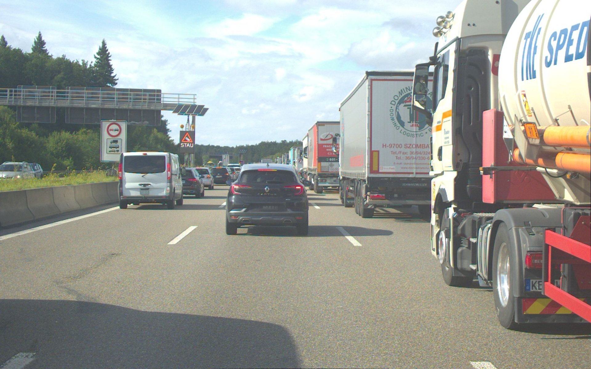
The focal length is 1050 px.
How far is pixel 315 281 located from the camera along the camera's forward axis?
14.0m

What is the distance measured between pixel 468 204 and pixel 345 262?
4266 mm

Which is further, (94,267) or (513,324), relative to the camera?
(94,267)

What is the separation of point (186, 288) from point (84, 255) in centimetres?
494

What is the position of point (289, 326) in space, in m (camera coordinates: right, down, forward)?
(-0.04, 1.36, 9.95)

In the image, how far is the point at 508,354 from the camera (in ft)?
28.6

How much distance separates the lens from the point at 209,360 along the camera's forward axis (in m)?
8.10

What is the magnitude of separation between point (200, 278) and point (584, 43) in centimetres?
741

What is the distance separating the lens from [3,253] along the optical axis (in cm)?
1780

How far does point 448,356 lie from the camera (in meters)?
8.51

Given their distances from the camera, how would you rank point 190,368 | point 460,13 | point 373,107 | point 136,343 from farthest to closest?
1. point 373,107
2. point 460,13
3. point 136,343
4. point 190,368

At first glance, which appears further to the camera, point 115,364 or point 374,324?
point 374,324

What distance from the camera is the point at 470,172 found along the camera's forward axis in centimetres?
1262

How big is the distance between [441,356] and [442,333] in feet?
3.68

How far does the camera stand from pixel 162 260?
16.8 metres

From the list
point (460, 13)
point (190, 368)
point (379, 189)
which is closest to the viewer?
point (190, 368)

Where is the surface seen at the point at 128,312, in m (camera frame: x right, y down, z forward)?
(-1.70, 1.35, 10.89)

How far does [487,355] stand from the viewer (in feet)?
28.2

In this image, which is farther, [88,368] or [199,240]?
[199,240]

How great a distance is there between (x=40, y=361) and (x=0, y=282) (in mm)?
5705

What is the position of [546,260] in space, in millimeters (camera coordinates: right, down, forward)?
(2160, 674, 9004)

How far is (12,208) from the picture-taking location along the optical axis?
26.6 m

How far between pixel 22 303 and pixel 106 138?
40367mm
